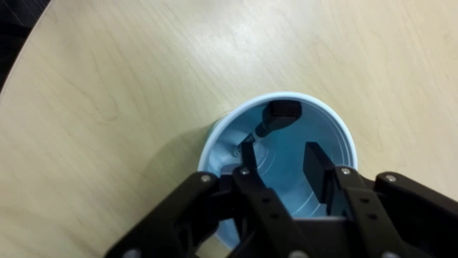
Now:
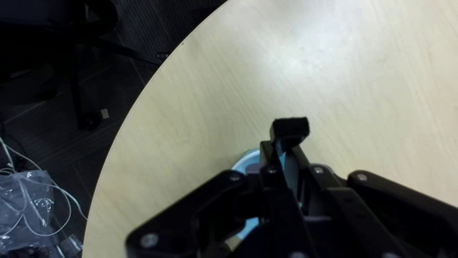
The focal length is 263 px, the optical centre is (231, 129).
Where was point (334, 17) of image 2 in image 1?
out of view
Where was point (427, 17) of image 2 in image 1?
out of view
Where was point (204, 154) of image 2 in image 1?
[145, 134]
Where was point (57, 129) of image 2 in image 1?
out of view
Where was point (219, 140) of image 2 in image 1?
[164, 110]
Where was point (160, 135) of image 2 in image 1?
[68, 115]
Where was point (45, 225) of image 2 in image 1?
out of view
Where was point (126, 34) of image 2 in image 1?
[27, 12]
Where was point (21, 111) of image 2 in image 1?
out of view
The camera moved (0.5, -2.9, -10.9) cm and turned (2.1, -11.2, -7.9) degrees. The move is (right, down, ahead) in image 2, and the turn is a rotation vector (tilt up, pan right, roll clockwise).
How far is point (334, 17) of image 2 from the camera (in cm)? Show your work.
Same point in image 1: out of view, so can't triangulate
Depth ≈ 35.4 cm
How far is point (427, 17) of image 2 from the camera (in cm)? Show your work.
Same point in image 1: out of view, so can't triangulate
Depth ≈ 35.3 cm
